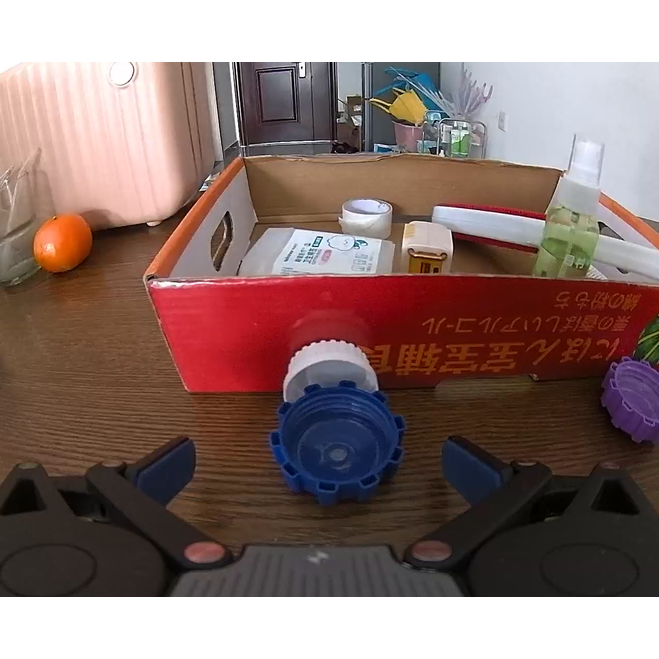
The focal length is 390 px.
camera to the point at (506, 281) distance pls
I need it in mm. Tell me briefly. 152 millimeters.
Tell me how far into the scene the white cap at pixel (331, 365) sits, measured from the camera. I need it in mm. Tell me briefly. I'd estimate 164 millimeters.
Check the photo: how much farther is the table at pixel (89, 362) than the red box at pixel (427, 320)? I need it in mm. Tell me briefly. 55 millimeters.
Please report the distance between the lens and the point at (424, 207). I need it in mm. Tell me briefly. The camera is 365 millimeters from the point at (424, 207).
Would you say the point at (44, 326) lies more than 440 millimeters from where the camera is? no
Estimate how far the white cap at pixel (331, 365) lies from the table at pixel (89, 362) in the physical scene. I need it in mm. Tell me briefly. Approximately 168 millimeters.
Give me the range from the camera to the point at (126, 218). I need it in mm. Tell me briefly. About 369 millimeters from the camera.
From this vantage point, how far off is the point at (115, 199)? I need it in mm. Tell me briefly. Looks like 354 millimeters.
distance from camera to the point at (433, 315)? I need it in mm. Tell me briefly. 163 millimeters from the camera.
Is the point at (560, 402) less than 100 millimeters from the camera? no
